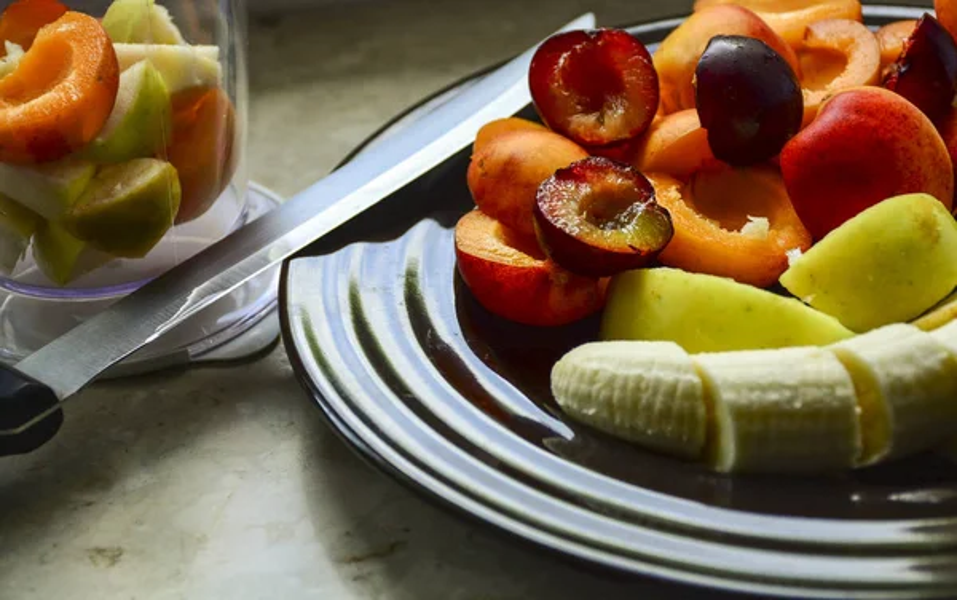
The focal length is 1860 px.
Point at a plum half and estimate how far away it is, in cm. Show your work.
Position in the image: (600, 219)
Edges: (536, 205), (673, 233)
Size in the image = sqrt((673 - 536)**2 + (233 - 205)**2) = 140 px
Actual size ~ 4.1 cm
Distance from the camera = focal length * actual size / size in the image = 1860 * 4.1 / 140 = 54.5 cm
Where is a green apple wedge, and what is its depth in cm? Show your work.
Position in the image: (710, 313)
Edges: (608, 300), (850, 332)
Size in the image = sqrt((850 - 608)**2 + (332 - 300)**2) = 244 px
Actual size ~ 6.8 cm
Distance from the camera = focal length * actual size / size in the image = 1860 * 6.8 / 244 = 51.8 cm
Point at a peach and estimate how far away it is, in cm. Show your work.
Position in the image: (863, 158)
Edges: (785, 182), (940, 136)
Size in the image = sqrt((940 - 785)**2 + (182 - 136)**2) = 162 px
Actual size ~ 4.8 cm
Distance from the camera = focal length * actual size / size in the image = 1860 * 4.8 / 162 = 55.1 cm
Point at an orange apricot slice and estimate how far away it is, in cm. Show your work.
Position in the image: (731, 224)
Edges: (657, 201), (809, 244)
Size in the image = sqrt((809 - 657)**2 + (244 - 201)**2) = 158 px
Actual size ~ 4.8 cm
Distance from the camera = focal length * actual size / size in the image = 1860 * 4.8 / 158 = 56.5 cm
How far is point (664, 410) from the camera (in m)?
0.489
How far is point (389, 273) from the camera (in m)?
0.582
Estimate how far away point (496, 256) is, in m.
0.557
